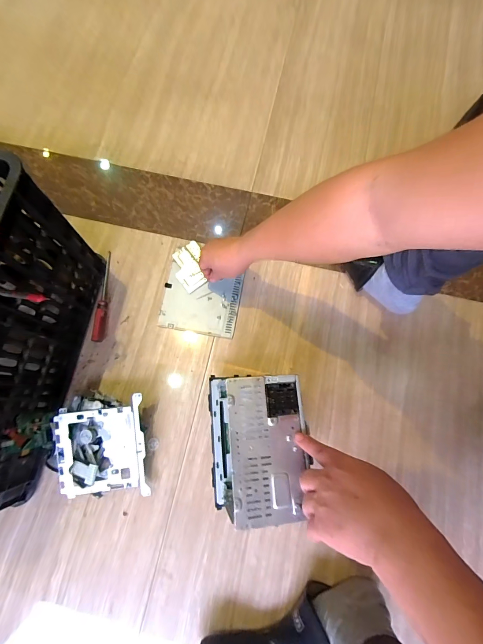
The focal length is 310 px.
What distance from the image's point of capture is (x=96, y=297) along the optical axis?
65.6cm

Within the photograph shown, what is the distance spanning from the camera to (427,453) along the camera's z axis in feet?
1.880

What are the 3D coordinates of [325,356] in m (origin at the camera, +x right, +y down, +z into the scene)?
(0.170, 0.069, 0.626)

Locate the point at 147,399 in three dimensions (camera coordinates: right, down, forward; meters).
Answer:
(-0.180, 0.150, 0.600)

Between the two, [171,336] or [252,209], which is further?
[252,209]

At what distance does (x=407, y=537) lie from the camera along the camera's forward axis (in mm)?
241

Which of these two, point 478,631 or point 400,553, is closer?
point 478,631

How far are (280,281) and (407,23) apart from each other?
2.871 ft

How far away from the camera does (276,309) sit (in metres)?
0.649

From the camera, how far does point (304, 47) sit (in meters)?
0.836

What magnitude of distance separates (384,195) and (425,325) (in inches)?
18.01

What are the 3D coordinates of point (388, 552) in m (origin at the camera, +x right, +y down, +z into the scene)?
(0.114, 0.178, 0.241)

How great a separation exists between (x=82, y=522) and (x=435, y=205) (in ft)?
2.321

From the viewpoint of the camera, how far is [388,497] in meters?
0.276

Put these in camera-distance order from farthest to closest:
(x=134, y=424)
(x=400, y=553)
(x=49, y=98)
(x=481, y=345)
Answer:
(x=49, y=98) > (x=481, y=345) > (x=134, y=424) > (x=400, y=553)

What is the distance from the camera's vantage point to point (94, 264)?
2.088 ft

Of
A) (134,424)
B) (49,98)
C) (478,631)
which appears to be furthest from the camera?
(49,98)

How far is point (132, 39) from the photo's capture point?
85.6cm

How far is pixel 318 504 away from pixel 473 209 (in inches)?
11.73

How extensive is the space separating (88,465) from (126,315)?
284 millimetres

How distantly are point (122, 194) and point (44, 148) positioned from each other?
0.223 metres

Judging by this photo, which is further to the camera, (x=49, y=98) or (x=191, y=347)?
(x=49, y=98)

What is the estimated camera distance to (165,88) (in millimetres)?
757
